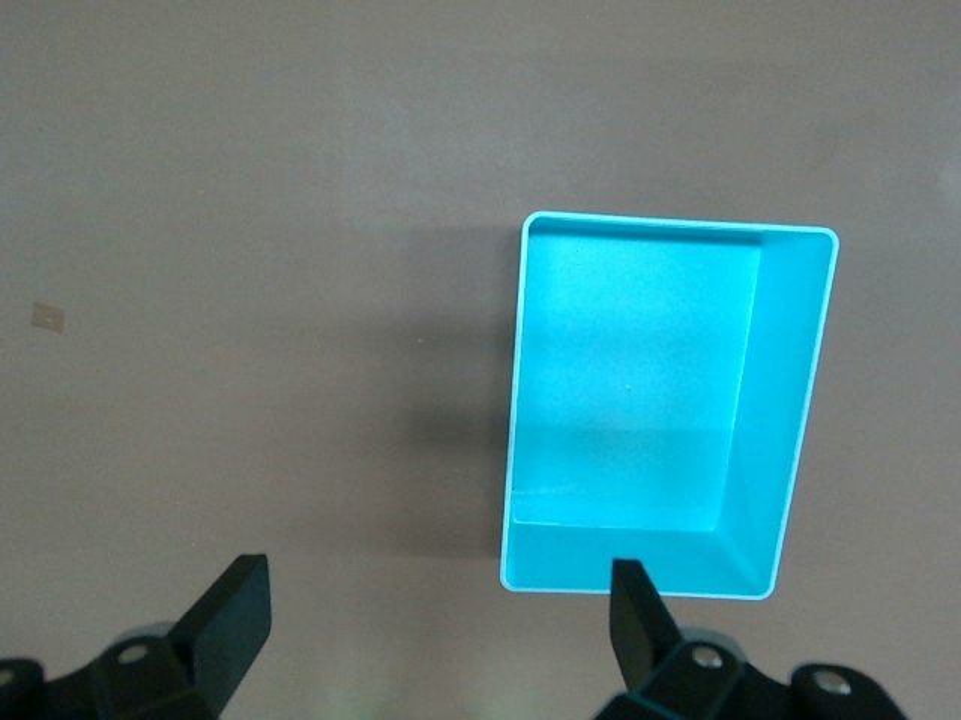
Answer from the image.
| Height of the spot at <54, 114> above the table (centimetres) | 0.0 |
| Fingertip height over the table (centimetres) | 39.6 |
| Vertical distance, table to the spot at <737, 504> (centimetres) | 3.1 |
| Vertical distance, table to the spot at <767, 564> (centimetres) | 9.1 |
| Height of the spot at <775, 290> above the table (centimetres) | 3.1 |
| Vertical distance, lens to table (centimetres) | 54.3 |
